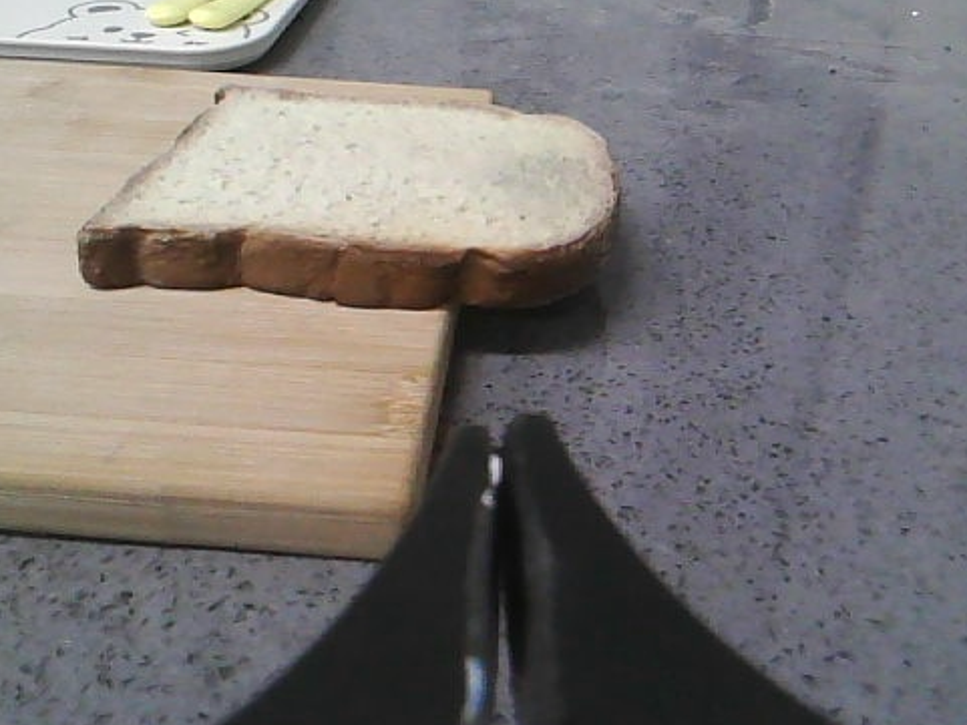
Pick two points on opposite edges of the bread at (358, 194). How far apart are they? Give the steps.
True size ≈ 13.9 cm
Opposite edges: (128, 178), (616, 213)
Apparent size = √((616 - 128)² + (213 - 178)²) = 489 px
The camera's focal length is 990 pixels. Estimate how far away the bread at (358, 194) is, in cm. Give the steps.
Distance from the camera = focal length · true size / apparent size = 990 · 13.9 / 489 = 28.1 cm
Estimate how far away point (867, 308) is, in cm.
30.0
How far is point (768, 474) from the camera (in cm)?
23.3
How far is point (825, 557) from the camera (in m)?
0.211
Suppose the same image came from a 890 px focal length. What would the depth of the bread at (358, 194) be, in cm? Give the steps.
Distance from the camera = focal length · true size / apparent size = 890 · 13.9 / 489 = 25.3 cm
